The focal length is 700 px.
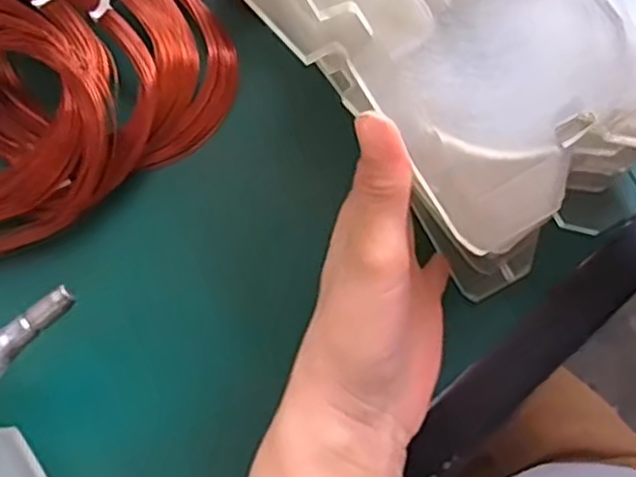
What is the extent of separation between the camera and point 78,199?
375 mm

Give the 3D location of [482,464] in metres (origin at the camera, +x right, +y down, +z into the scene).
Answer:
(0.122, 0.159, 0.522)

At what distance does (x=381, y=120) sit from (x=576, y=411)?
1.285 ft

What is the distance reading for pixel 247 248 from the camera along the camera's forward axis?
0.403 meters

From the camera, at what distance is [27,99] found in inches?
15.91

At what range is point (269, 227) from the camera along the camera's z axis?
15.98 inches

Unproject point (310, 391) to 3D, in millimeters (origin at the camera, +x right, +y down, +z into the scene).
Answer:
(-1, 51, 252)

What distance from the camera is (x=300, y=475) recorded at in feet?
0.800

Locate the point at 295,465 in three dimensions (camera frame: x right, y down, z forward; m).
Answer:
(-0.006, 0.073, 0.245)

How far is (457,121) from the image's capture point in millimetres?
238

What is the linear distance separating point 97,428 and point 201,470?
55 millimetres

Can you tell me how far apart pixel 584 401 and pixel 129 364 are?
35.3 centimetres

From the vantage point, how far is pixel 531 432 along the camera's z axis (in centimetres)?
51.7

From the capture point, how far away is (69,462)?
1.191 ft

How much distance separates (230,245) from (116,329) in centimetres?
7.2

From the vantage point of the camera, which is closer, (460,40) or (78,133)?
(460,40)

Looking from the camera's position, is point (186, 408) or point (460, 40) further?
point (186, 408)

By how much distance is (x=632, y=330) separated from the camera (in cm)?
114.3

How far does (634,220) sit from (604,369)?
0.881 metres

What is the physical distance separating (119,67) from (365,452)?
0.251m
